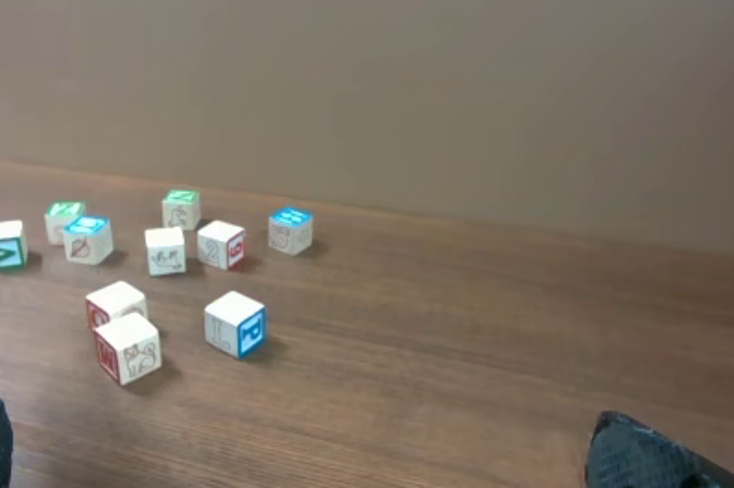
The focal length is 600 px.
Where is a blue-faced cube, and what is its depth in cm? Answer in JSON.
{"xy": [235, 313], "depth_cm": 40.3}
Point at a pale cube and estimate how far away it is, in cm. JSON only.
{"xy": [128, 336], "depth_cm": 37.7}
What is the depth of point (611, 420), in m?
0.089
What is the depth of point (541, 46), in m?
0.540
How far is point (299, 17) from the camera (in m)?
0.583
